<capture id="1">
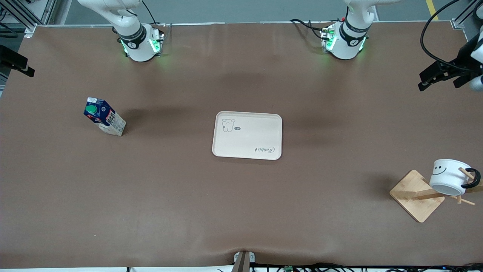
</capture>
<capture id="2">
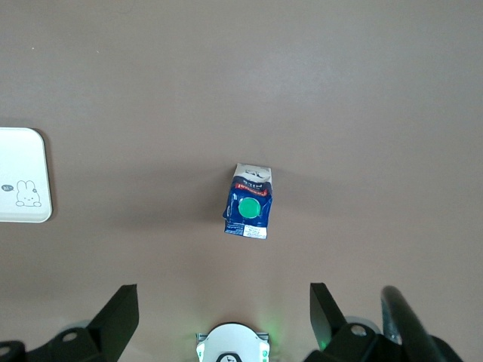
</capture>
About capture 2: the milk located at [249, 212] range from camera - 460 mm.
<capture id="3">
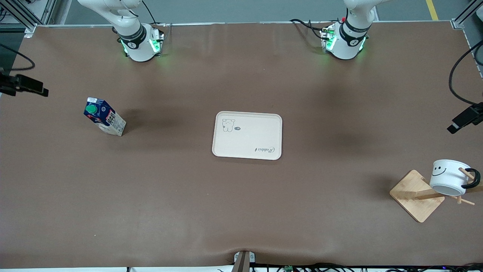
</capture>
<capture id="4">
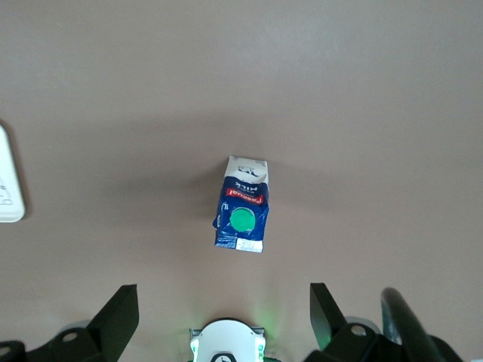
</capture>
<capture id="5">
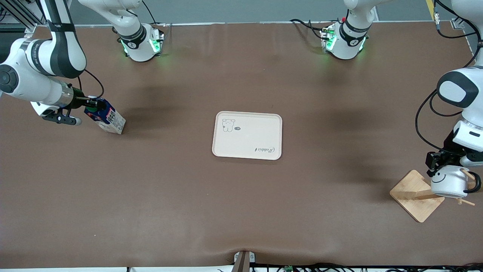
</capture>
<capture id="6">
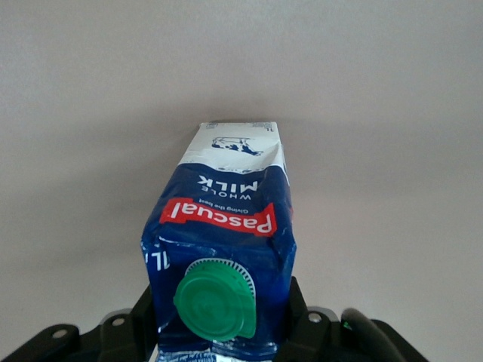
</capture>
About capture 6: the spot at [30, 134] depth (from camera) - 293 mm.
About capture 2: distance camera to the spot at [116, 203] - 674 mm.
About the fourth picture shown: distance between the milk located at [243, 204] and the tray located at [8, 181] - 513 mm.
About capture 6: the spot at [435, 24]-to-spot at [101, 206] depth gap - 69 mm.
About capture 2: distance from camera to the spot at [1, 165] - 652 mm.
